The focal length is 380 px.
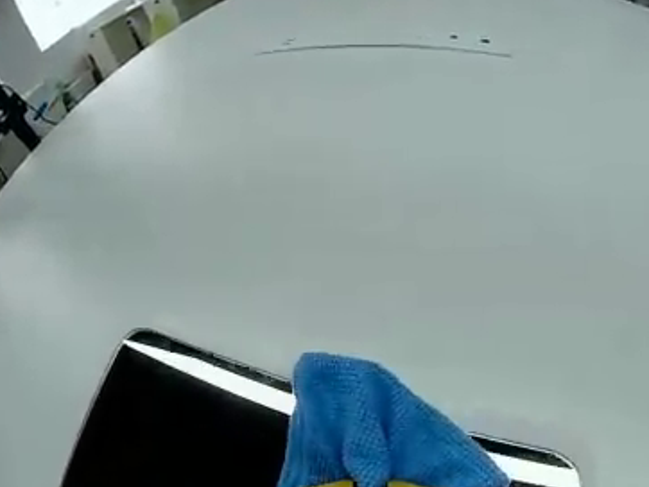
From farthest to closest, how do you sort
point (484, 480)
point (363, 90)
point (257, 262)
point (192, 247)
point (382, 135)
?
point (363, 90) → point (382, 135) → point (192, 247) → point (257, 262) → point (484, 480)

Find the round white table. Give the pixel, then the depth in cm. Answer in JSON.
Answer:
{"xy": [472, 185], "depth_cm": 20.3}

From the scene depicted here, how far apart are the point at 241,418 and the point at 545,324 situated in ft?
0.449

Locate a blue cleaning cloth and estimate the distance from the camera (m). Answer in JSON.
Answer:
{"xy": [375, 434], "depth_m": 0.103}

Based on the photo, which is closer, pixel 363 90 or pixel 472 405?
pixel 472 405

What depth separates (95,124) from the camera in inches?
18.33

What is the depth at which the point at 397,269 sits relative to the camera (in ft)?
0.578

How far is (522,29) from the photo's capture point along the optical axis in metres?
0.371

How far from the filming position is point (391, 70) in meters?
0.322

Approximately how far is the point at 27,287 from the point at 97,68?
195.82 inches

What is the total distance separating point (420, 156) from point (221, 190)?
133 millimetres

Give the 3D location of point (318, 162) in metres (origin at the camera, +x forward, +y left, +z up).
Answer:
(0.246, 0.004, 0.054)

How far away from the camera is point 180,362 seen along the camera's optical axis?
0.166 meters

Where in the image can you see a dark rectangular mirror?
(185, 461)

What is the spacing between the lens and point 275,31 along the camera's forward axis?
50.0 cm

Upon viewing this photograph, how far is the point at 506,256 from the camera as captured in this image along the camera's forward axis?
167 millimetres

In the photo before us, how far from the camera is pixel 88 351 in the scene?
19.2 cm

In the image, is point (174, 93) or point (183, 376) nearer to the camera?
point (183, 376)

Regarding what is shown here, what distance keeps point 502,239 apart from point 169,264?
7.46 inches

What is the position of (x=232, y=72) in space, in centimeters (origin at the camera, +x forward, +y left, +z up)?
(41.2, 11.1, 20.9)
